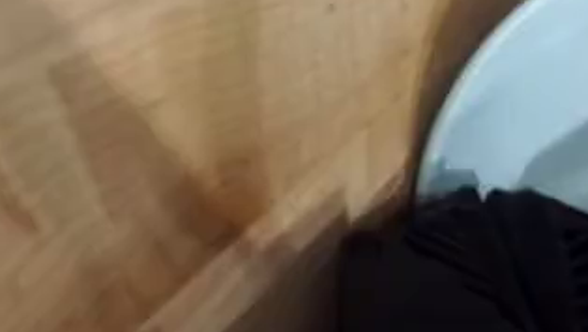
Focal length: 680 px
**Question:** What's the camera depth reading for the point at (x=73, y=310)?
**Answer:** 10.0 cm

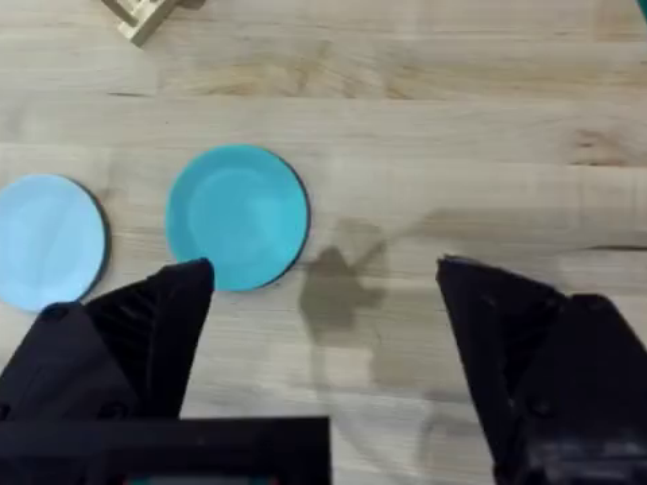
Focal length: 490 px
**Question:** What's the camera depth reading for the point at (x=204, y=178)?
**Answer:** 39.0 cm

